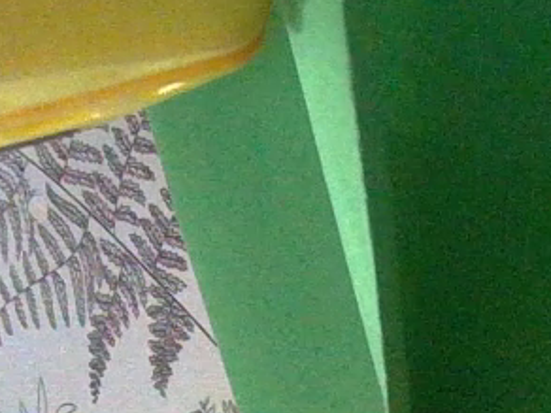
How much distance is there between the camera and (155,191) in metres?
0.133

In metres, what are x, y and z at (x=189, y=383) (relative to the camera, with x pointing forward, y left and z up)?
(0.126, 0.014, -0.029)

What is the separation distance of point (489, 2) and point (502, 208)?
0.025 m

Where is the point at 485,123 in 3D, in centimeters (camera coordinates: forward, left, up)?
(8.6, -2.5, 1.0)

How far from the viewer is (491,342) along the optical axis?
3.40 inches

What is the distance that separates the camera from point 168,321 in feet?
0.425

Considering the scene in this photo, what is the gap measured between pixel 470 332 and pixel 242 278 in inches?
1.54

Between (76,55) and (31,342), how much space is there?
0.371 ft

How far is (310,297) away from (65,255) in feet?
0.213

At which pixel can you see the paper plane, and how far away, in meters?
[523,83], 0.083 meters

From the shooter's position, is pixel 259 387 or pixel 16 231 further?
pixel 16 231

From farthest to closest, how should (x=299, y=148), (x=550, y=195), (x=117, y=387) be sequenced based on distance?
(x=117, y=387)
(x=299, y=148)
(x=550, y=195)

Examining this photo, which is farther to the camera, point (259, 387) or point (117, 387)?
point (117, 387)

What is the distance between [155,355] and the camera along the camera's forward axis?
132mm

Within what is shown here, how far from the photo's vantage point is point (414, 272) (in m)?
0.092

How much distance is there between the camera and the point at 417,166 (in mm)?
92

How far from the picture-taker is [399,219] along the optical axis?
3.67 inches

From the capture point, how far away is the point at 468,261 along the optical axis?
0.289ft
